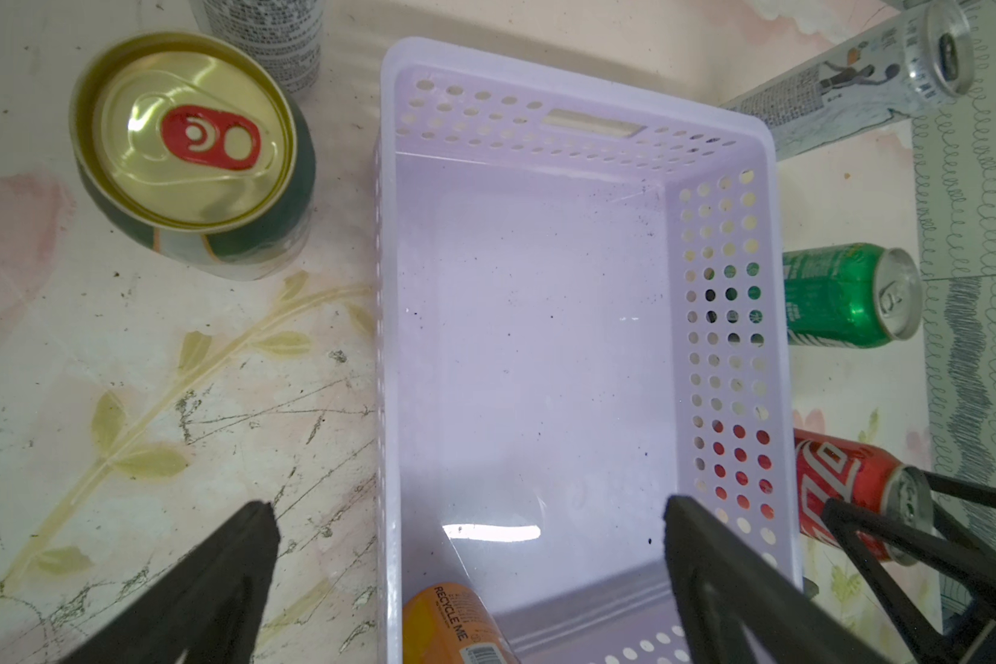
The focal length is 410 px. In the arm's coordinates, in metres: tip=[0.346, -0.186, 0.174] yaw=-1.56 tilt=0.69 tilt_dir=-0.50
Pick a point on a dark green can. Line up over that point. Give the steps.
Dark green can: pixel (191, 148)
Where the gripper would land: (400, 449)
Error right in the image ≈ -0.070 m
Error up in the image ≈ 0.091 m
Image right, in the arm's axes = (cos(yaw), sin(yaw)) = (cos(-1.56), sin(-1.56)) = (0.011, -1.000)
Image up, in the arm's axes = (-sin(yaw), cos(yaw)) = (1.000, 0.011)
Move = error right · image right + error up · image up = -0.070 · (0.011, -1.000) + 0.091 · (1.000, 0.011) = (0.090, 0.071) m
Goal = tip + move = (0.346, -0.186) + (0.090, 0.071) = (0.436, -0.115) m
Length of the move = √(0.090² + 0.071²) = 0.115 m
Lined up before moving (within 0.02 m)? 0.115 ≥ 0.02, so no
